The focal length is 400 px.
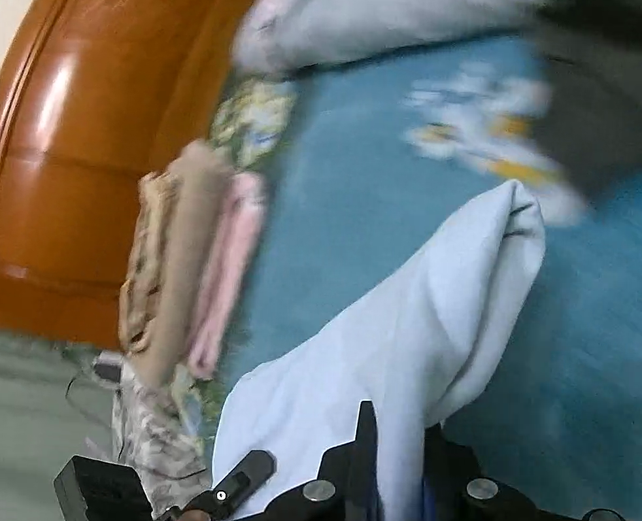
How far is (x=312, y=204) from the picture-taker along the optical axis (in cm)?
41.3

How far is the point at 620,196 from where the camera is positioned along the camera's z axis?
0.152 m

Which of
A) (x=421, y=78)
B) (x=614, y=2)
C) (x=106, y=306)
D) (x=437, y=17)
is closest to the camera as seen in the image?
(x=614, y=2)

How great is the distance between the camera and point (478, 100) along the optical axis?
0.250 meters

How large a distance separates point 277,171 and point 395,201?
0.820 ft

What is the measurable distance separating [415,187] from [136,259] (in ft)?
1.258

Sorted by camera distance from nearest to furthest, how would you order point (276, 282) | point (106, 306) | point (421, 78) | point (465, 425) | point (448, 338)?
point (448, 338) < point (465, 425) < point (421, 78) < point (276, 282) < point (106, 306)

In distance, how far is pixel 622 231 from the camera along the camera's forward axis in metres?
0.149

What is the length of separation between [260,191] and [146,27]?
667 millimetres

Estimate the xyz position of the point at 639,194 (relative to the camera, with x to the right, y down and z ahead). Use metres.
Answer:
(0.147, -0.037, 0.143)

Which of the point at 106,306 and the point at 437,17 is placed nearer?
the point at 437,17

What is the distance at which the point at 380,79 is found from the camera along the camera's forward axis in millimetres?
359

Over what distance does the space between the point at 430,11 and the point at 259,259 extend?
342 millimetres

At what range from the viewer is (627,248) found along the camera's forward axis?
0.476 ft

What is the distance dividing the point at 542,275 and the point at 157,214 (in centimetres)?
45.9

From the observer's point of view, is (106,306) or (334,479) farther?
(106,306)

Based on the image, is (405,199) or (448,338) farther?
(405,199)

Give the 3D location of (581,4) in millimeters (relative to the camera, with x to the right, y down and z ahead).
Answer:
(123, -139, 143)

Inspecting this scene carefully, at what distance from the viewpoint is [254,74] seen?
28.48 inches

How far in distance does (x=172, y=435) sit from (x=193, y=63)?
0.824 metres

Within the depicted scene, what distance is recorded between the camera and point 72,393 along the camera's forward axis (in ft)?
3.202

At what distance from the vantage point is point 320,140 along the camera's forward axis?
433 mm

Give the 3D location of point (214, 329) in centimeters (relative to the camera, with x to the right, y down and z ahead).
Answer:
(-15.1, 9.2, 54.3)
